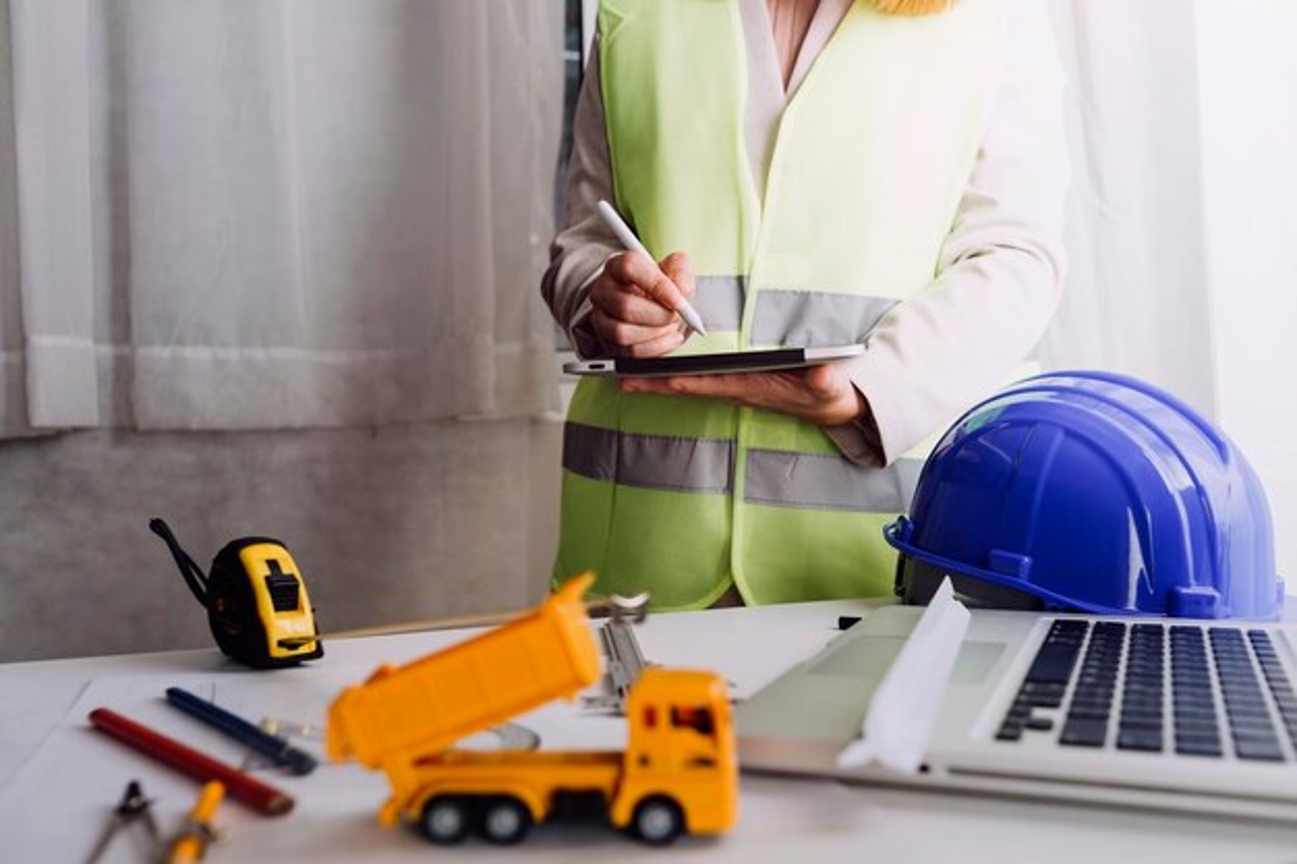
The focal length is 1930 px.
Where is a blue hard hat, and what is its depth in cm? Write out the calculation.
Pixel: (1092, 508)
Edges: (918, 487), (1271, 529)
Apparent size = sqrt((1271 - 918)^2 + (529 - 487)^2) = 355 px
True size ≈ 23.3 cm
Depth = focal length * true size / apparent size = 1930 * 23.3 / 355 = 126.7 cm
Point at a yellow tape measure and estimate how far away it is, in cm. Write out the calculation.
Pixel: (251, 599)
Edges: (156, 519), (315, 657)
Apparent size = sqrt((315 - 156)^2 + (657 - 519)^2) = 211 px
True size ≈ 13.1 cm
Depth = focal length * true size / apparent size = 1930 * 13.1 / 211 = 119.8 cm
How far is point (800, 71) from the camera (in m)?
1.577
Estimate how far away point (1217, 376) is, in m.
1.866
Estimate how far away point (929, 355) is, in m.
1.515
